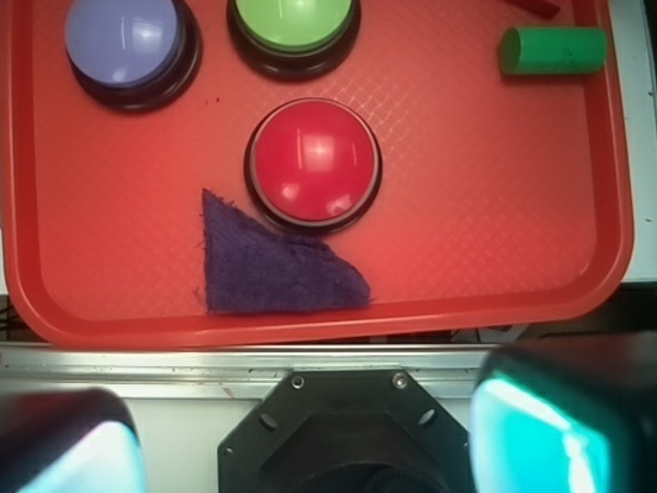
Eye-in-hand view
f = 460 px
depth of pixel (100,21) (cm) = 27.1
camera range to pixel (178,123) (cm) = 30.2
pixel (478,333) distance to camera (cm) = 30.5
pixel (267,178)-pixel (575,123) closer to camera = pixel (267,178)
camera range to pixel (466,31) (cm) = 31.5
